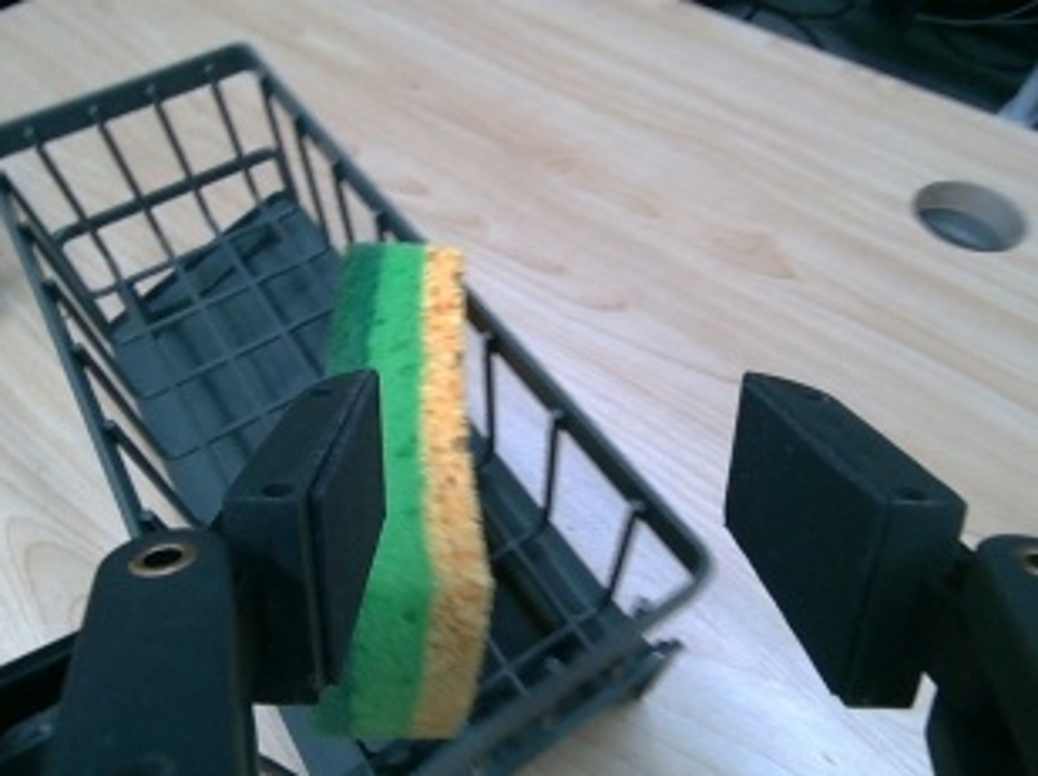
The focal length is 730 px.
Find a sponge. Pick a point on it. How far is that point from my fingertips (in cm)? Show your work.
Where the fingertips would meet: pixel (557, 445), depth ≈ 11.2 cm
Sponge: pixel (435, 438), depth ≈ 13.9 cm
Forward = object depth − fingertip depth = 13.9 − 11.2 = 2.7 cm
Right of the fingertips ≈ -2.1 cm
Down from the fingertips ≈ 0.0 cm
Total distance = √(forward² + right² + down²) = √(2.7² + (-2.1)² + 0.0²) = 3.4 cm
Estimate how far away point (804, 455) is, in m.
0.084
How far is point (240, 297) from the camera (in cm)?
28.0
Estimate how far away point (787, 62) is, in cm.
41.5
